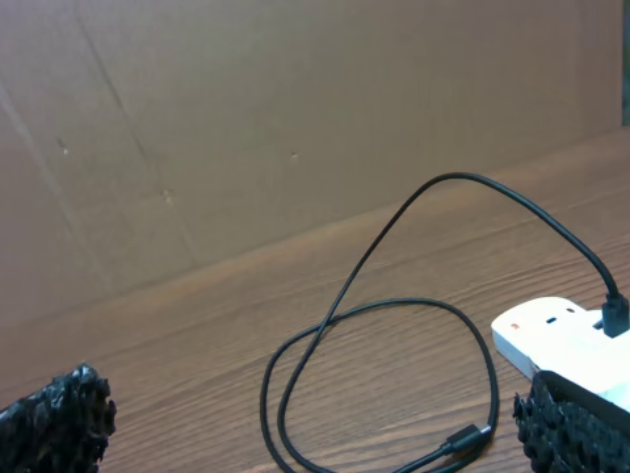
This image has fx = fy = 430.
The estimated depth of the point at 171,444 from the camera is thirty-five centimetres.
The photo places the point at 75,405 at a depth of eight centimetres.
In camera coordinates, the point at 229,88 has a depth of fifty-six centimetres.
